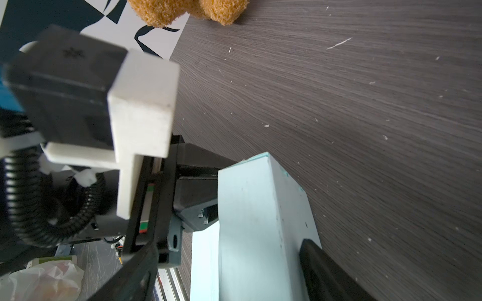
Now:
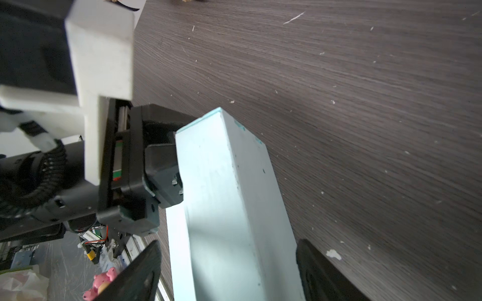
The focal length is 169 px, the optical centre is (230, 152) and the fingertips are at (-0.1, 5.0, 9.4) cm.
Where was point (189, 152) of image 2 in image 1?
[229, 193]
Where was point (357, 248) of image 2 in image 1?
out of view
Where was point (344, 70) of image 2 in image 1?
[399, 103]
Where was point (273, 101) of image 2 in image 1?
[313, 129]
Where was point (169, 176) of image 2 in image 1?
[196, 211]
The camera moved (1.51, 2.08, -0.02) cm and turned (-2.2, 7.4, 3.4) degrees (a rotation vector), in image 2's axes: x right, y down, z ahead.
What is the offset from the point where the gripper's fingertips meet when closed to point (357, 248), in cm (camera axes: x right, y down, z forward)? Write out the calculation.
Same point in image 1: out of view, so can't triangulate
Depth ≈ 13.9 cm
Right of the camera ≈ 10.6 cm
Down from the camera ≈ 7.5 cm
From the fingertips = (right, down, depth) − fingertips = (10.6, 7.5, 13.9) − (-0.1, 5.0, 9.4) = (10.7, 2.5, 4.5) cm
Between the fingers? no
